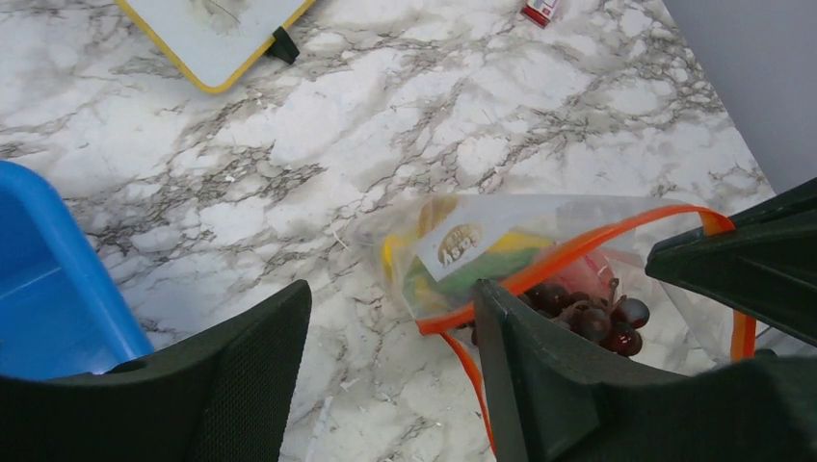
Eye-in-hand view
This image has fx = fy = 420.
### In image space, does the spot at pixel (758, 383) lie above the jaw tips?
nope

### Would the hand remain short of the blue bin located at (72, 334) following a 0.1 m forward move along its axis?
nope

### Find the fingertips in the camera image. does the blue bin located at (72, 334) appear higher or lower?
lower

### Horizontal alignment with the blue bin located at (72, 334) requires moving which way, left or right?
left

